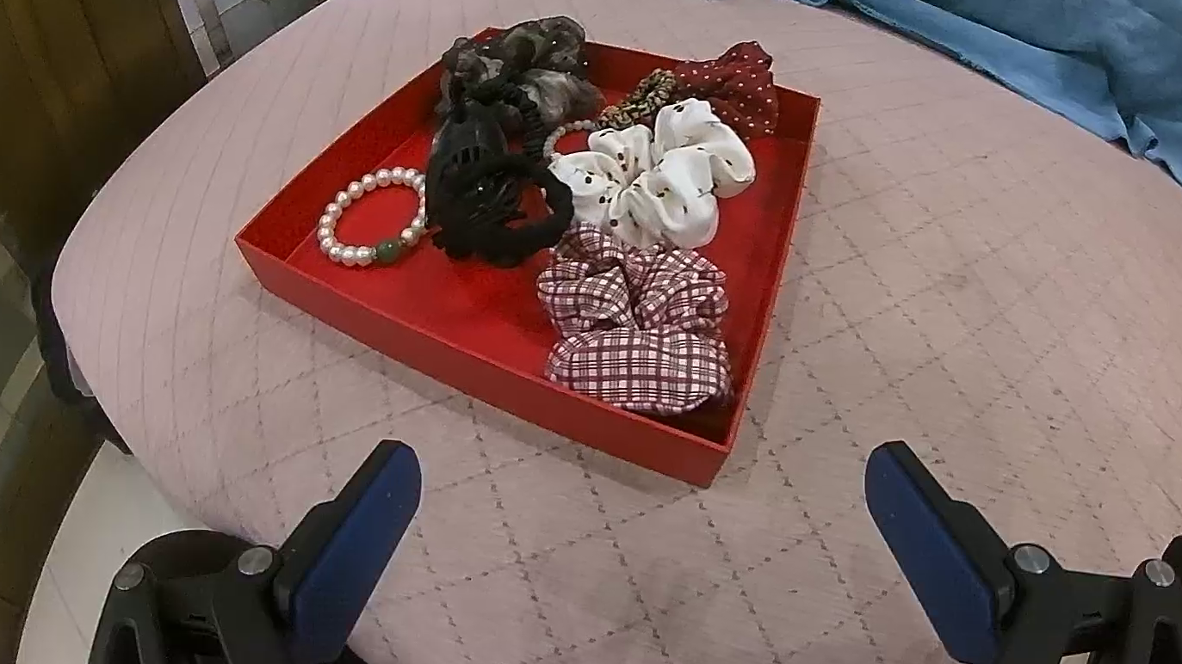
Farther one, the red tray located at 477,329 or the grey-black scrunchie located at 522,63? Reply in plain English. When the red tray located at 477,329 and the grey-black scrunchie located at 522,63 are compared by camera distance, the farther is the grey-black scrunchie.
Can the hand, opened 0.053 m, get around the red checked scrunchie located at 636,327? no
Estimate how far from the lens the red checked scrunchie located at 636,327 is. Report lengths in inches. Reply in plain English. Measured from the camera, the red checked scrunchie located at 636,327 is 7.5 in away.
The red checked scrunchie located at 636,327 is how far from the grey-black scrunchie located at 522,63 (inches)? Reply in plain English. The grey-black scrunchie located at 522,63 and the red checked scrunchie located at 636,327 are 7.6 in apart.
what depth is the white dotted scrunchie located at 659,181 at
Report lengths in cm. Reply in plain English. Seen from the camera, the white dotted scrunchie located at 659,181 lies at a depth of 21.1 cm.
